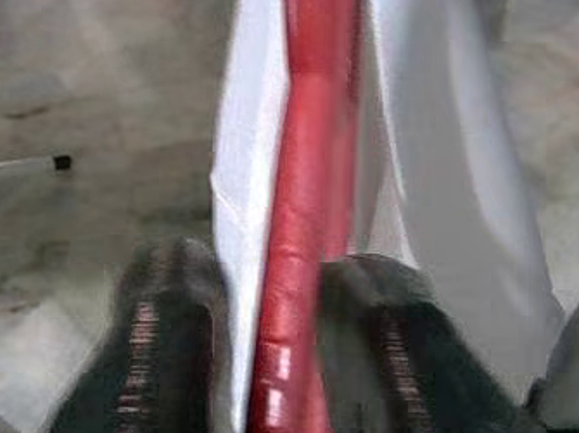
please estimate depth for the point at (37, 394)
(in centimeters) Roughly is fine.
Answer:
88
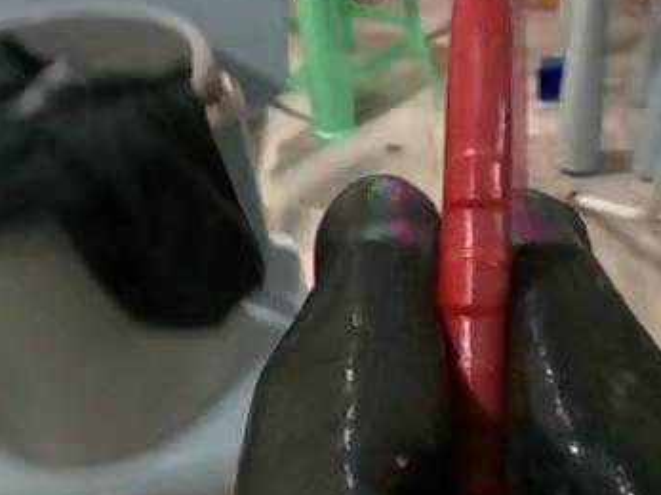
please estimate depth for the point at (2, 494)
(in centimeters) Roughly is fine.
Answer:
71
